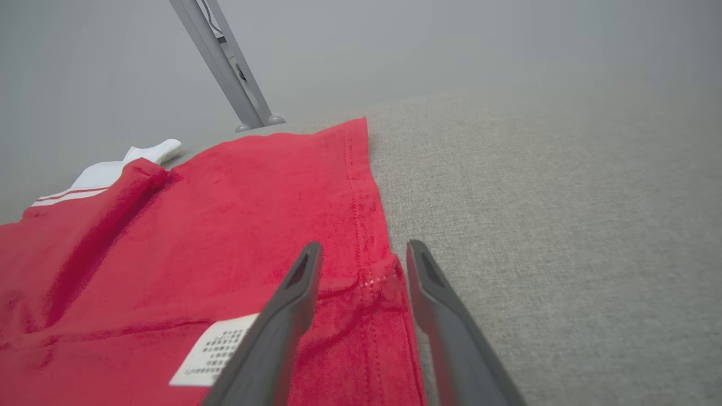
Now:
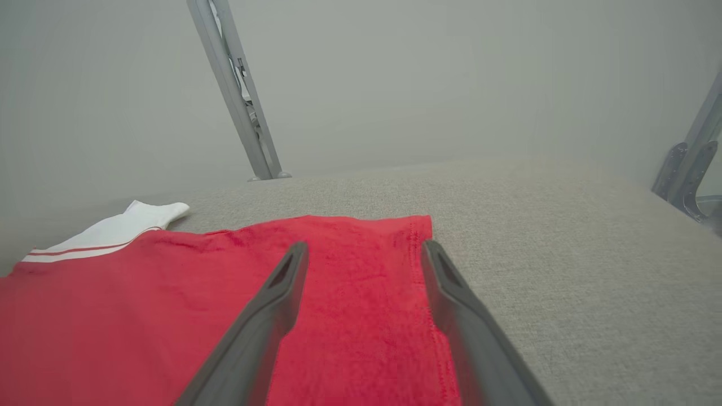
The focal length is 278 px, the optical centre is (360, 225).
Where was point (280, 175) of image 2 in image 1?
[270, 119]
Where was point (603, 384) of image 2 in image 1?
out of view
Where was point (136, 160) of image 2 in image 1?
[114, 121]
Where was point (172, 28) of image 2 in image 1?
out of view
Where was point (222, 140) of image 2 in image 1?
[200, 85]
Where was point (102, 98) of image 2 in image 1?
[57, 52]
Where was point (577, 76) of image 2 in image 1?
out of view
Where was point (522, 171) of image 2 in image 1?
[599, 94]
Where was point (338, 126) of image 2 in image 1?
[334, 51]
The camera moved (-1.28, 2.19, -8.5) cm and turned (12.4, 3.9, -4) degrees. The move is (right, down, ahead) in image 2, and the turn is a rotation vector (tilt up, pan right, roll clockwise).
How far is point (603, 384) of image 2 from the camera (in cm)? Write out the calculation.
Same point in image 1: out of view, so can't triangulate
Depth ≈ 13.3 cm
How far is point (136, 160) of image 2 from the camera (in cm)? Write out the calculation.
Same point in image 1: (114, 121)
Lens distortion: too large to triangulate
Depth ≈ 69.7 cm
